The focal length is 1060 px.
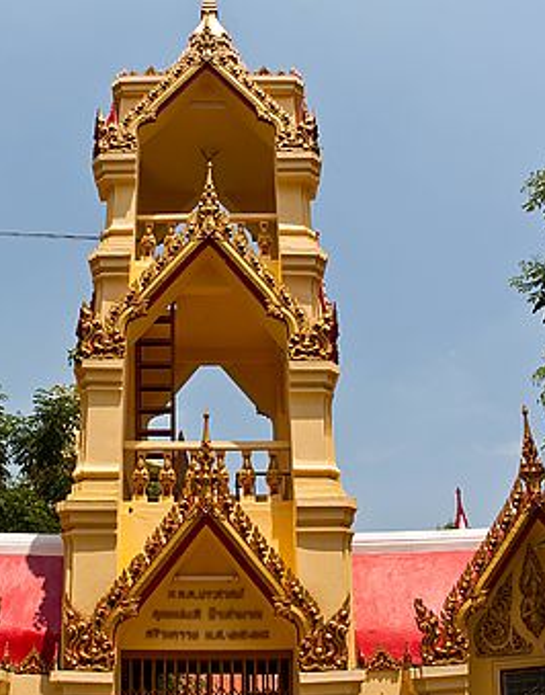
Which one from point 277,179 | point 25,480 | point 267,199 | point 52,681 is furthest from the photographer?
point 25,480

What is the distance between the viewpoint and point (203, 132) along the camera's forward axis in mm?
15939

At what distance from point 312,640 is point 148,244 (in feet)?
19.2

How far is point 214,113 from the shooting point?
15577mm

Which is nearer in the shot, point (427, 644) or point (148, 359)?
point (427, 644)

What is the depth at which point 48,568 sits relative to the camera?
14.0 metres

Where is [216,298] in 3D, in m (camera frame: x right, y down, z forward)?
(-0.83, -0.73, 15.73)

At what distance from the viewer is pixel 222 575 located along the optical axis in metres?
12.7

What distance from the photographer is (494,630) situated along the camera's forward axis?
42.6 ft

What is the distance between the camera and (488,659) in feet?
42.4

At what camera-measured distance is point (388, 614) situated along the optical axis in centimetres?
1348

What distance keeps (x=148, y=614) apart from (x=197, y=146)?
7.28m

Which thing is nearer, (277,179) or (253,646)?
(253,646)

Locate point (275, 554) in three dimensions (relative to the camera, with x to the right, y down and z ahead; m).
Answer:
(0.04, 2.45, 12.46)

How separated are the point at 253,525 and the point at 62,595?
2.69 metres

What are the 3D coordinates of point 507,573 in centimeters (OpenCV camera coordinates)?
(292, 281, 1309)

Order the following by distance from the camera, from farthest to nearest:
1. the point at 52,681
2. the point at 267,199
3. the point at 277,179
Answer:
the point at 267,199 > the point at 277,179 > the point at 52,681

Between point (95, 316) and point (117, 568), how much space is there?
3.31 meters

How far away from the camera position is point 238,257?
45.7 ft

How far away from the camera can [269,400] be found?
58.5 feet

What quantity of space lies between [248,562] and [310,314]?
11.4 feet

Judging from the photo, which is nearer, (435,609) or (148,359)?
(435,609)

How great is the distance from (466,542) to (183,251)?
5429 mm
